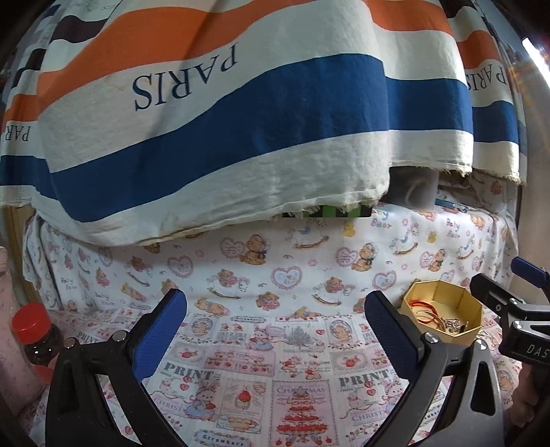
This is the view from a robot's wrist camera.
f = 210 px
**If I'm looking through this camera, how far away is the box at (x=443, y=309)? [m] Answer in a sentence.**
From where the picture was taken, the box at (x=443, y=309) is about 0.227 m away.

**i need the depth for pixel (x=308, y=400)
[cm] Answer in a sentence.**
In this image, the depth of pixel (x=308, y=400) is roughly 14.1 cm.

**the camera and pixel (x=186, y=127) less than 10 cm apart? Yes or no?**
no

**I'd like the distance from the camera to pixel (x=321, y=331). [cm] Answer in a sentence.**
Along the camera's viewing axis, pixel (x=321, y=331) is 23.4 cm out.

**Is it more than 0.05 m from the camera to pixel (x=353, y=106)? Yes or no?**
yes

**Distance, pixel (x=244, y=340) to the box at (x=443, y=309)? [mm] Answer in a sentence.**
The actual distance between pixel (x=244, y=340) and the box at (x=443, y=309) is close to 293 mm.

